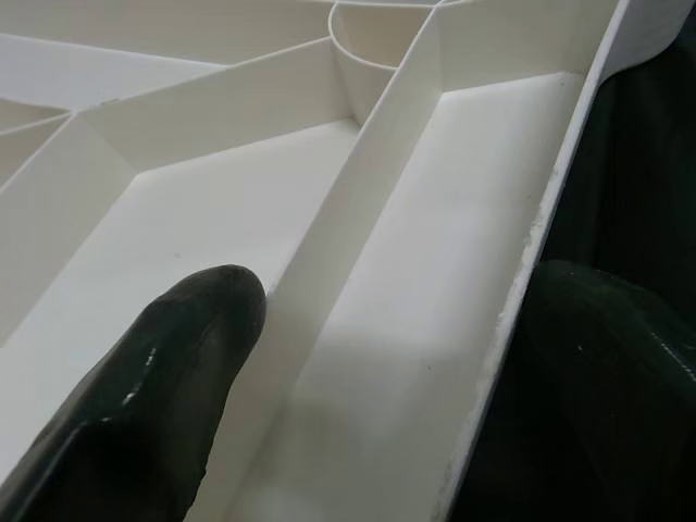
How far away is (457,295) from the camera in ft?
0.396

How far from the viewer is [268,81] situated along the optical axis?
0.552 feet

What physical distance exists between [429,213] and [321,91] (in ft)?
0.230

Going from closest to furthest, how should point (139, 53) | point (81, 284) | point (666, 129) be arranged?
point (666, 129) → point (81, 284) → point (139, 53)

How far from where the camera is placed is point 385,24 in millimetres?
165

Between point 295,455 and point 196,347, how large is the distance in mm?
58

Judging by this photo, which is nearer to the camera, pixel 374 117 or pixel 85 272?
pixel 374 117

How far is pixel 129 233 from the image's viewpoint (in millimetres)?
180

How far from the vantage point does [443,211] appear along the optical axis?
0.452ft

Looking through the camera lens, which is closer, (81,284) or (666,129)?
(666,129)

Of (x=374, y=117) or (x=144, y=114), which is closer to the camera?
(x=374, y=117)

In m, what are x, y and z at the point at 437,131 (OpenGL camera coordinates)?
(0.031, 0.046, -0.158)

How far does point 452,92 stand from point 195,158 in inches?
4.46

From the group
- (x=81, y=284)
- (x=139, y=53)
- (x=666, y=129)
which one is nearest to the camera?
(x=666, y=129)

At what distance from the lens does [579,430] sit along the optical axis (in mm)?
76

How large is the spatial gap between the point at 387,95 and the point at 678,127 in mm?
88

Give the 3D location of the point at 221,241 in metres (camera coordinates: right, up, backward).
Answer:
(-0.048, 0.007, -0.162)

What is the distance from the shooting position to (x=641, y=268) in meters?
0.114

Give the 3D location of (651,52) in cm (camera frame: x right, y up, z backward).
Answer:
(10.2, 7.0, -14.8)

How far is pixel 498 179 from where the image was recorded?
13.8cm

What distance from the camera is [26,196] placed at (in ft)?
0.523

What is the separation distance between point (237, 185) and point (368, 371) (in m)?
0.101
